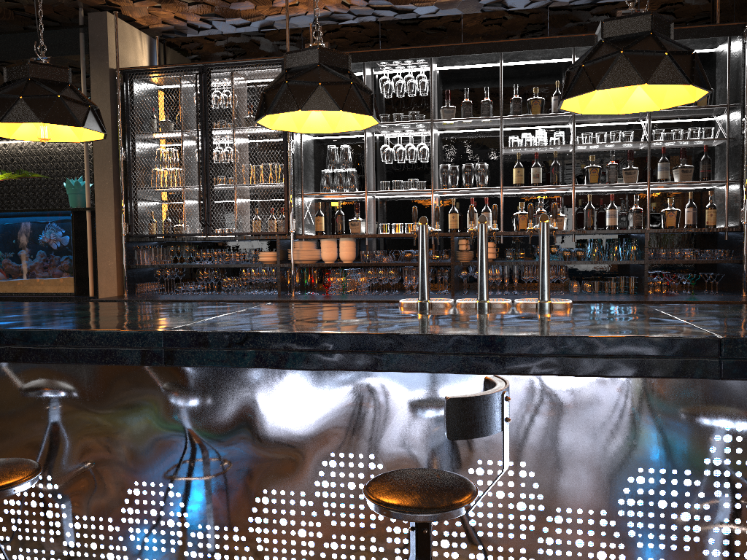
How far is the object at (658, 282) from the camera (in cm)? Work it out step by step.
Opposite edges: (658, 270), (658, 294)
True size ≈ 18.6 cm
Size in pixels = 294 − 270 = 24 px
Focal length ≈ 650 px
Distance = focal length × true size / size in pixels = 650 × 18.6 / 24 = 503.8 cm
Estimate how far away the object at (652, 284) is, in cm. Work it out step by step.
Opposite edges: (652, 271), (652, 294)
True size ≈ 17.3 cm
Size in pixels = 294 − 271 = 23 px
Distance = focal length × true size / size in pixels = 650 × 17.3 / 23 = 488.9 cm
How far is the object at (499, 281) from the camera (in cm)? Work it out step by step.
Opposite edges: (498, 265), (499, 293)
True size ≈ 23.6 cm
Size in pixels = √((499 − 498)² + (293 − 265)²) = 28 px
Distance = focal length × true size / size in pixels = 650 × 23.6 / 28 = 547.9 cm
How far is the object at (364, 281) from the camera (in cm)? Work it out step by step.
Opposite edges: (364, 268), (365, 294)
True size ≈ 22.2 cm
Size in pixels = √((365 − 364)² + (294 − 268)²) = 26 px
Distance = focal length × true size / size in pixels = 650 × 22.2 / 26 = 555.0 cm
